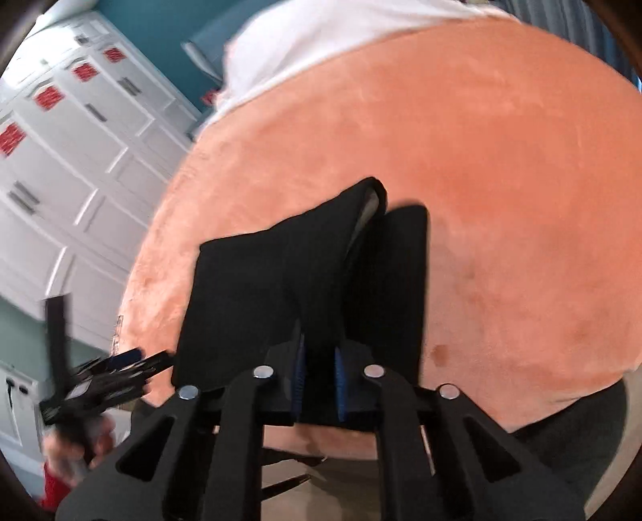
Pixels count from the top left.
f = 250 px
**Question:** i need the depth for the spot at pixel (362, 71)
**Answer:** The depth is 51.2 centimetres.

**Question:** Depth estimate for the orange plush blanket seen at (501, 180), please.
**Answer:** It's 19.7 centimetres away.

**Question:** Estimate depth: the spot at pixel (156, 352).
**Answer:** 36.4 centimetres from the camera.

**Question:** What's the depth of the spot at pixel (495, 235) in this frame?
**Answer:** Somewhere near 18.1 centimetres.

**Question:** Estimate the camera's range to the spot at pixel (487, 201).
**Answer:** Approximately 19.7 centimetres.

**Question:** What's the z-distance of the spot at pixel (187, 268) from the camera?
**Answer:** The camera is 43.5 centimetres from the spot at pixel (187, 268).

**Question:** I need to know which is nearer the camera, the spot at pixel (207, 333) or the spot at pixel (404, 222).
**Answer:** The spot at pixel (404, 222) is nearer the lens.

